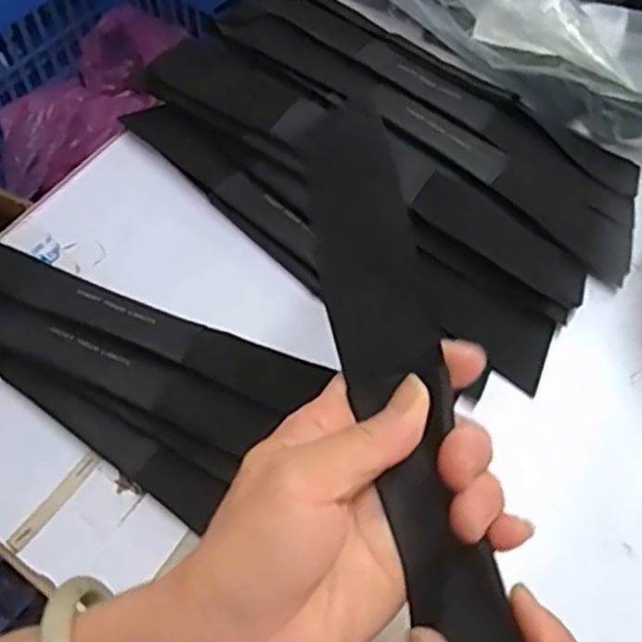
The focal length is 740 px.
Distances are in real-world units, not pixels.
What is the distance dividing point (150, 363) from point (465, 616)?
0.216 m

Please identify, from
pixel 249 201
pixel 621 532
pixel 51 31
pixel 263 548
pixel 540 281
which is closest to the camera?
pixel 263 548

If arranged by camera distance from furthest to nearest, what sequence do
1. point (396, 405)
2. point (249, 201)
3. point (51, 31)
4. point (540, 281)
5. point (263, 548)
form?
point (51, 31) → point (249, 201) → point (540, 281) → point (396, 405) → point (263, 548)

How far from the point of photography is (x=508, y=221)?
456mm

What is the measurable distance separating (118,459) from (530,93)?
1.244 ft

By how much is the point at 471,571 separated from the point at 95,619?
0.437 ft

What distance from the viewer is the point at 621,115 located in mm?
486

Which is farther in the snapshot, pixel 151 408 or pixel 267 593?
pixel 151 408

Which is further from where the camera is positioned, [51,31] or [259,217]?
[51,31]

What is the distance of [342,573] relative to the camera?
0.263 metres

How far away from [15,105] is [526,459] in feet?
3.307

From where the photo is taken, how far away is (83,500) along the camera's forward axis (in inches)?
15.91

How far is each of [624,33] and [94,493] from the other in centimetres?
45.2

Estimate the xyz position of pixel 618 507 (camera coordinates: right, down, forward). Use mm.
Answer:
(158, 98, 404)

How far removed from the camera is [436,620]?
0.281 meters

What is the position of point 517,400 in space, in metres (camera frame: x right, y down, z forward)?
(0.112, 0.044, 0.428)

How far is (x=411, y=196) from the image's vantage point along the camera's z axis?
444 millimetres

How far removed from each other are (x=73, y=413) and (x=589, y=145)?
377mm

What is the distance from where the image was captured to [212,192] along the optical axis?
491 millimetres

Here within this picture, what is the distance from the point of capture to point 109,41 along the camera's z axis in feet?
3.848

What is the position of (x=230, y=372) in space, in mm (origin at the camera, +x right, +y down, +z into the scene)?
(-51, 28, 419)

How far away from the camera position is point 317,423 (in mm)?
271

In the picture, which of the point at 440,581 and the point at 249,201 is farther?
the point at 249,201
